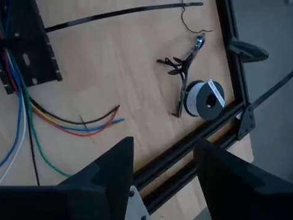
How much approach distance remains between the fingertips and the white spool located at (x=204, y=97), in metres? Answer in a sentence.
The axial distance from the jaws to the white spool located at (x=204, y=97) is 0.226 metres.
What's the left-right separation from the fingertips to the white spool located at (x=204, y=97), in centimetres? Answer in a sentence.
The sideways correction needed to align the end effector with the white spool located at (x=204, y=97) is 9.1 centimetres right.
